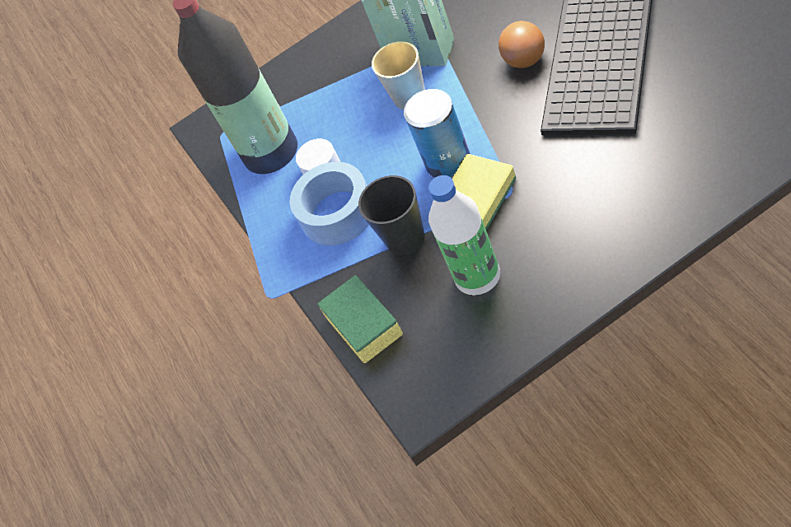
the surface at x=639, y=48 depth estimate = 1.62 meters
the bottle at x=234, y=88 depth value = 1.55 meters
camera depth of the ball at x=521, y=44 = 1.62 meters
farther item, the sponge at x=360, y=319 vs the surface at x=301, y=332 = the surface at x=301, y=332
